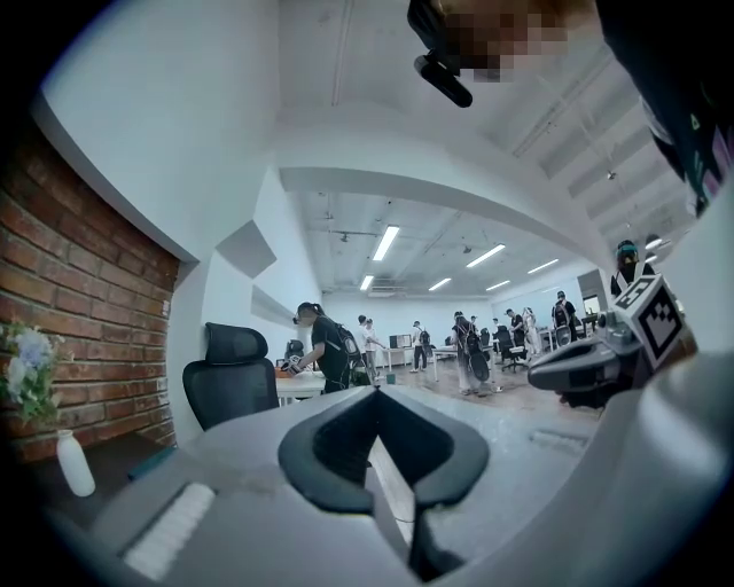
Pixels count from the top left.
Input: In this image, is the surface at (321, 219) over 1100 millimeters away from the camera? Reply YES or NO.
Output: YES
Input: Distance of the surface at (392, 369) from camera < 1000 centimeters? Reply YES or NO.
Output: YES
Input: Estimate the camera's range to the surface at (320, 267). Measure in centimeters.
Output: That's 436.9 centimeters.
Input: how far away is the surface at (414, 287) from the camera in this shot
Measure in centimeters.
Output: The camera is 527.4 centimeters from the surface at (414, 287).
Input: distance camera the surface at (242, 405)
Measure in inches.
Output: Approximately 21.9 inches.
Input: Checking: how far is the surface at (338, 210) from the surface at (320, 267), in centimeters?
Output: It comes to 202.5 centimeters.
